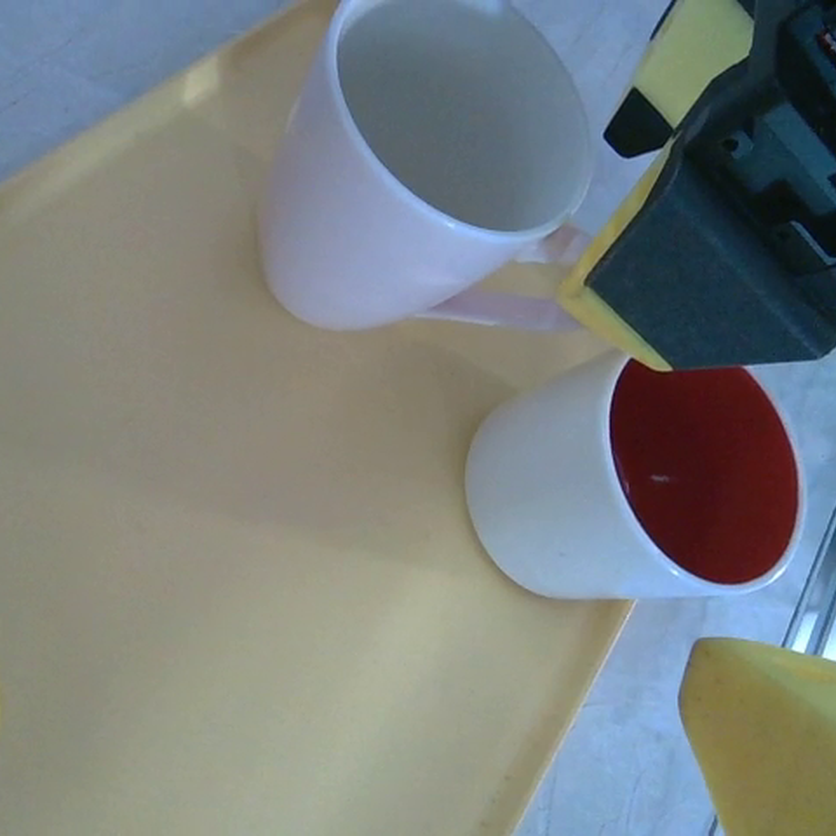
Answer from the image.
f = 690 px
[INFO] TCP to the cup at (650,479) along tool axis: 17.0 cm
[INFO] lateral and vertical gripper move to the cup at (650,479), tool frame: right 12.9 cm, down 7.1 cm
